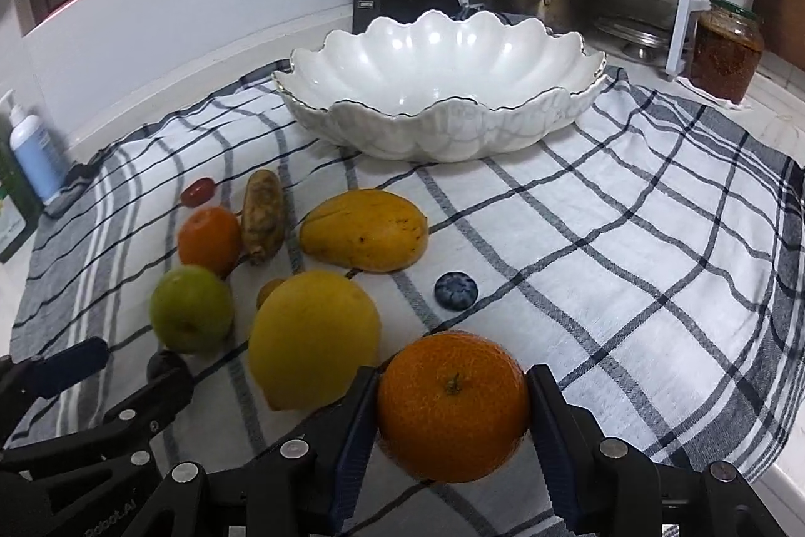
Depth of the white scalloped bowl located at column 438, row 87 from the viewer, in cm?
approximately 37.5 cm
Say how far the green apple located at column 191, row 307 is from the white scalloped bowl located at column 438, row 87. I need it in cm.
approximately 32.5 cm
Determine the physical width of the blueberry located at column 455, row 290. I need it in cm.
approximately 2.2 cm
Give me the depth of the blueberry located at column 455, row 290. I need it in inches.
approximately 7.6 in
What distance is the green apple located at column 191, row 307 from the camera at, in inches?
approximately 6.2 in
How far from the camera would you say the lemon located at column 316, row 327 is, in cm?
approximately 14.0 cm
